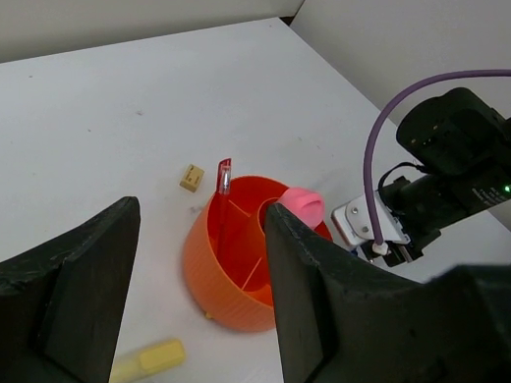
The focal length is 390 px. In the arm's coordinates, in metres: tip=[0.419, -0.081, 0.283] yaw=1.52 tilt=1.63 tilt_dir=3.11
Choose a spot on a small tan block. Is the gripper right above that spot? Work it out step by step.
Small tan block: at (194, 174)
Spot straight below the gripper: (95, 378)
Gap right in the picture ≈ 0.073 m
Gap up in the picture ≈ 0.246 m
Picture right, in the arm's axes = (cos(yaw), sin(yaw)) = (cos(1.52), sin(1.52)) = (0.051, 0.999)
Picture up, in the arm's axes = (-sin(yaw), cos(yaw)) = (-0.999, 0.051)
Move = gap right × picture right + gap up × picture up = 0.073 × (0.051, 0.999) + 0.246 × (-0.999, 0.051) = (-0.242, 0.085) m
New position = tip + move = (0.419, -0.081) + (-0.242, 0.085) = (0.177, 0.004) m
Length of the move = √((-0.242)² + 0.085²) = 0.256 m
Lined up (within 0.02 m)? 0.256 ≥ 0.02, so no
